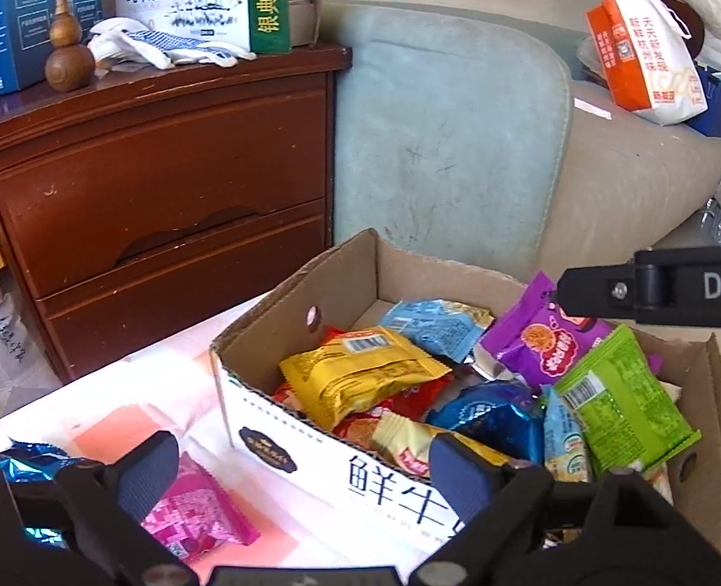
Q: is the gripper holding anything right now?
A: no, its jaws are open and it doesn't seem to be holding anything.
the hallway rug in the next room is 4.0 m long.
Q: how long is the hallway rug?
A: 4.0 m
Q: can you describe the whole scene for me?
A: an open cardboard box full of colorful snack packets sits on a white and pinkish surface, with a pink packet and a shiny blue one lying outside it. behind it there's a reddish-brown wooden dresser with gloves and boxes on top, next to a grey-green and beige sofa. black gripper fingers show at the bottom of the view.
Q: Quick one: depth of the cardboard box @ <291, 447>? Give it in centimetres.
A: Roughly 23.9 centimeters from the viewpoint.
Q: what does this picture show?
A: it shows a black gripper in front of an open cardboard box of wrapped snacks, with a wooden dresser and a sofa in the background.
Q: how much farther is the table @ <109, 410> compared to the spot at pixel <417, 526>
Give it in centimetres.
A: That's about 8.0 centimeters.
